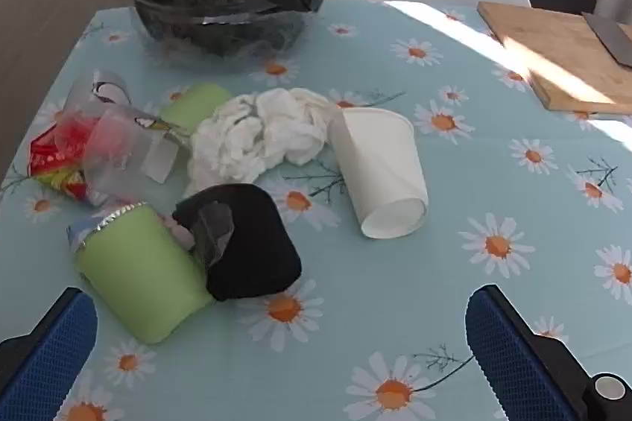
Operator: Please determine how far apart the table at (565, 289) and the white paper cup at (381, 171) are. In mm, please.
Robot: 187
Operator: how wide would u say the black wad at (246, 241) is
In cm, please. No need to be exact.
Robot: 6
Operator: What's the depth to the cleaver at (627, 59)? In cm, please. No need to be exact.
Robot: 53
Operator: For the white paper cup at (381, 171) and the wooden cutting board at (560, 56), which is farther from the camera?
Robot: wooden cutting board
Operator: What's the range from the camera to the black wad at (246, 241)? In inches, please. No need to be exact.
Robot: 11
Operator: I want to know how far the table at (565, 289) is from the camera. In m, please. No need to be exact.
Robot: 0.31
